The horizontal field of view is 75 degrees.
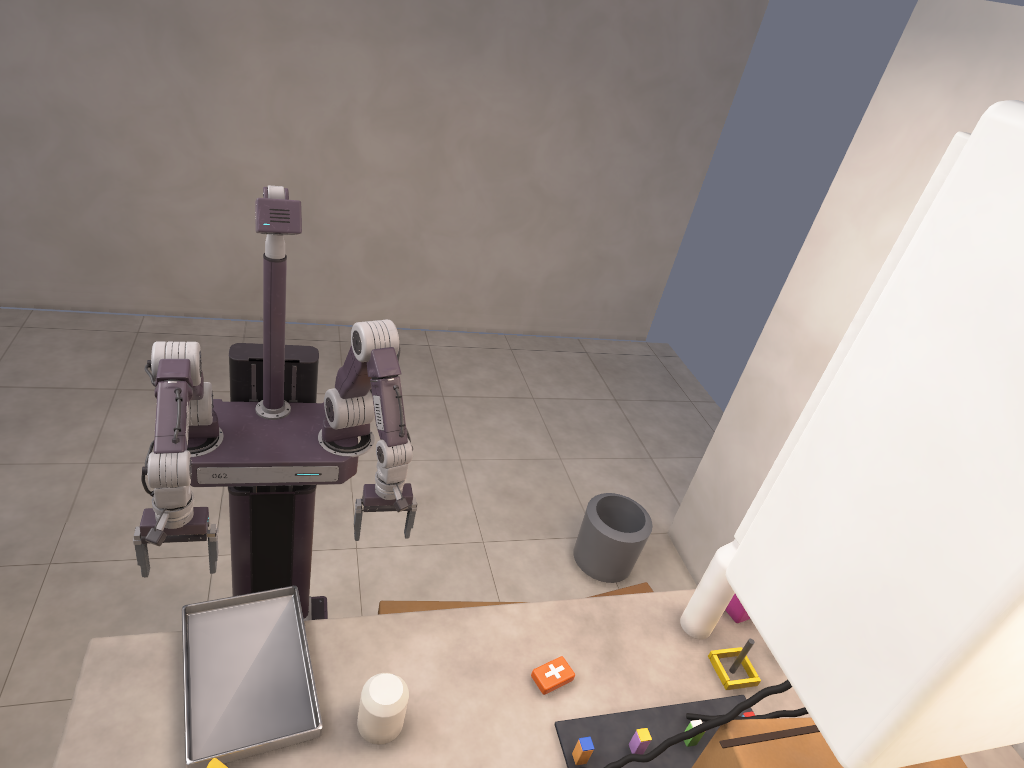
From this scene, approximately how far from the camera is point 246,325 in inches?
172.39

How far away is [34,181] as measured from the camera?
3662 millimetres

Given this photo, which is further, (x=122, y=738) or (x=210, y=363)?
(x=210, y=363)

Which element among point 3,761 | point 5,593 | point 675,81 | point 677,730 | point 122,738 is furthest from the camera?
point 675,81

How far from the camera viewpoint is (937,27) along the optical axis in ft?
6.98

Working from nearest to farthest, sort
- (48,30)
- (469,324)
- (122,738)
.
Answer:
(122,738) → (48,30) → (469,324)

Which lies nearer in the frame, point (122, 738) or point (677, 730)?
point (122, 738)

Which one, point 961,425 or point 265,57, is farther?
point 265,57

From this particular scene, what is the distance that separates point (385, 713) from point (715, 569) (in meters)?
0.87

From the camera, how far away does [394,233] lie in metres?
4.34

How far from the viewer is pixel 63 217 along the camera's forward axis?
3803mm

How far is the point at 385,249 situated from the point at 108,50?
1773 millimetres

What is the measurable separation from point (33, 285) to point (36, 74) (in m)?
1.23

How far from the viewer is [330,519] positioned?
10.361 ft

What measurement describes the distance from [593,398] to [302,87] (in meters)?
2.58

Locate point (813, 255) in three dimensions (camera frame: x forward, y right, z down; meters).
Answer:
(2.608, 1.179, -0.503)

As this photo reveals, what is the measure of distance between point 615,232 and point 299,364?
3378 millimetres

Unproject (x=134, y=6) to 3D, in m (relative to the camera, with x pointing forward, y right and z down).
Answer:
(3.324, -1.882, -1.882)

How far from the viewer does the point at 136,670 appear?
1446 millimetres

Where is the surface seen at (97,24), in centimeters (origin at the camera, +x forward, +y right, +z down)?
(333.0, -207.0, -179.6)

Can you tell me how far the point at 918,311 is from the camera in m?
0.68

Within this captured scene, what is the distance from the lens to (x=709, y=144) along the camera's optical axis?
4519 mm

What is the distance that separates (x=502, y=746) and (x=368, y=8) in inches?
141.39
